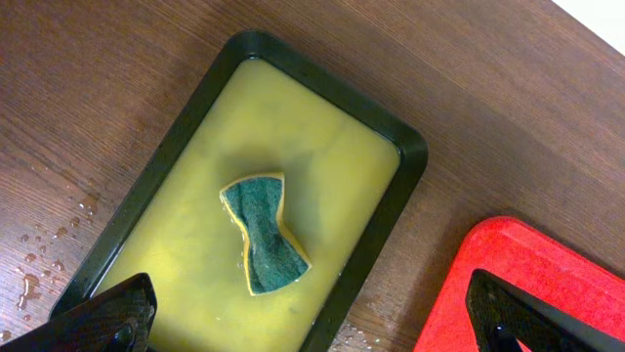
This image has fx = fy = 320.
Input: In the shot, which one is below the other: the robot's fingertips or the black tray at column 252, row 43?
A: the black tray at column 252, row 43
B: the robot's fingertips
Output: B
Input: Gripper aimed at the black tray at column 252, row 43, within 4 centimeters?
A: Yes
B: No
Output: B
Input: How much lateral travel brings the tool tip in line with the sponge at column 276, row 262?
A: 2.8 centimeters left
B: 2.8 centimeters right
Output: A
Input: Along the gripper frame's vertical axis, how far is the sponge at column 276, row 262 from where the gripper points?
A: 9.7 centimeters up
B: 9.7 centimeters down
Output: B
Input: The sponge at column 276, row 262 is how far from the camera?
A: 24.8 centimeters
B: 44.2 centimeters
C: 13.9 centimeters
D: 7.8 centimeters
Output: A
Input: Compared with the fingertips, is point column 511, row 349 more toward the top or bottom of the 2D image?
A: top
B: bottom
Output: B
